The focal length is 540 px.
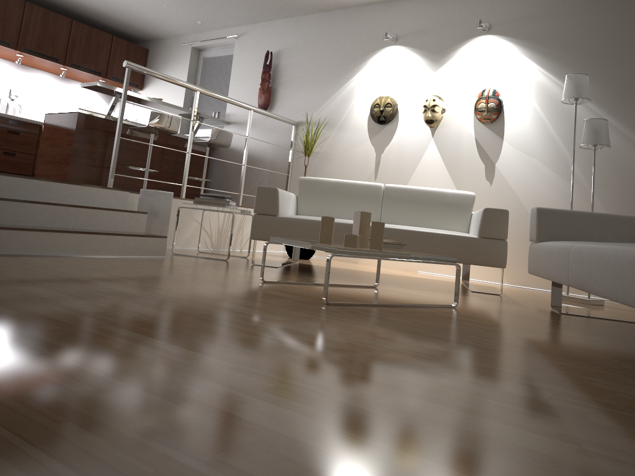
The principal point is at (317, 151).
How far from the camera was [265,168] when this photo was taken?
21.2 feet

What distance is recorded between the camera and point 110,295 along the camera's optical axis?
6.58 feet

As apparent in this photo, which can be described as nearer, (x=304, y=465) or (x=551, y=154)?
(x=304, y=465)

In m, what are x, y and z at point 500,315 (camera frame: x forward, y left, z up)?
(2.65, -0.89, -0.80)

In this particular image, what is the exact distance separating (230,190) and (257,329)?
16.7ft

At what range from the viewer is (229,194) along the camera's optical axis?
6.71 meters

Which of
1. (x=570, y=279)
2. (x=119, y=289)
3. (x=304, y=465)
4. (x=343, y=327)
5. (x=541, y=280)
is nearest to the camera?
(x=304, y=465)

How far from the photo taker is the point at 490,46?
16.8 feet

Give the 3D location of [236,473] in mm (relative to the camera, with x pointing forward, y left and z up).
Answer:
(726, 108, -431)

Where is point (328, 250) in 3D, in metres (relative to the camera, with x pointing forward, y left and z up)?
(2.47, -0.05, -0.45)

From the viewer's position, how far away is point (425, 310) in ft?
8.32

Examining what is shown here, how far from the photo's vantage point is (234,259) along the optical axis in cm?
433

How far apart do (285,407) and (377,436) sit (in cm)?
18

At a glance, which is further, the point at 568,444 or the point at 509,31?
the point at 509,31

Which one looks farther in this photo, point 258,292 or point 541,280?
point 541,280

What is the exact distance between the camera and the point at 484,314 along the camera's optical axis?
103 inches

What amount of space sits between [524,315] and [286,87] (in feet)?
14.1

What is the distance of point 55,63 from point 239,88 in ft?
7.88

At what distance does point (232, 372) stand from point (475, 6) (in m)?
4.82

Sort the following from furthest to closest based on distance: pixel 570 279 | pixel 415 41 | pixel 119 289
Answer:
pixel 415 41
pixel 570 279
pixel 119 289

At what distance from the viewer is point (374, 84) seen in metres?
5.78

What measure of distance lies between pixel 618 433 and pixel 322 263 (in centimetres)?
400

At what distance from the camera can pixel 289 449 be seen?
2.69 ft
